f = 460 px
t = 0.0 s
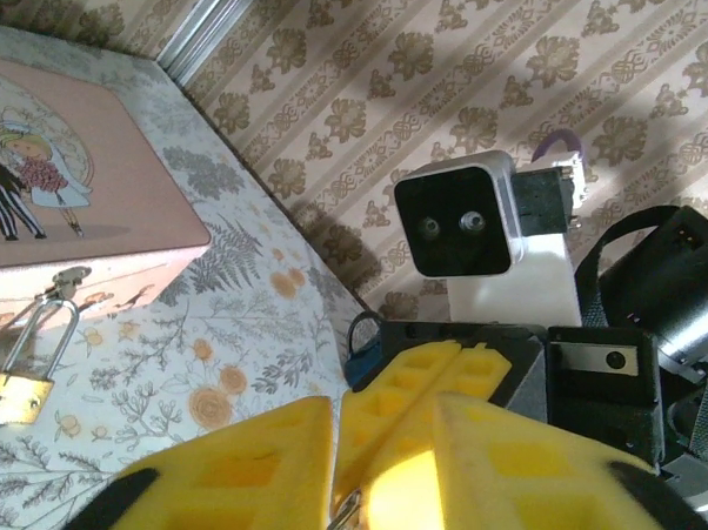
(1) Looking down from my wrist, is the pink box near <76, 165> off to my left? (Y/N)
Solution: Y
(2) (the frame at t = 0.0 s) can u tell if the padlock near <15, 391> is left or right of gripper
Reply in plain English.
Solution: Left, no doubt.
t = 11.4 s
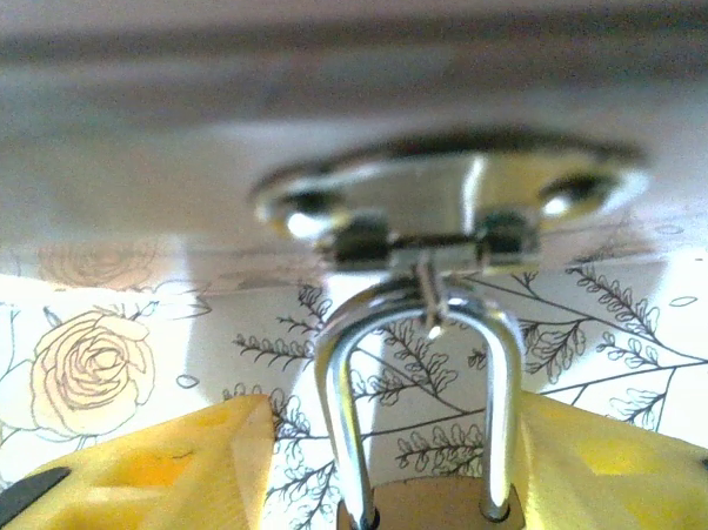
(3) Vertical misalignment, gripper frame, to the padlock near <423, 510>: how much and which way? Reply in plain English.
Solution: A correction of 1.2 cm down.
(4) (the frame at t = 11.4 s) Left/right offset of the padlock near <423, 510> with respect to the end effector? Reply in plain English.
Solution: Maybe 0.8 cm to the right.
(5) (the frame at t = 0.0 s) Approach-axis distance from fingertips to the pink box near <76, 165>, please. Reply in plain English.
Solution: 23.4 cm from the fingertips.
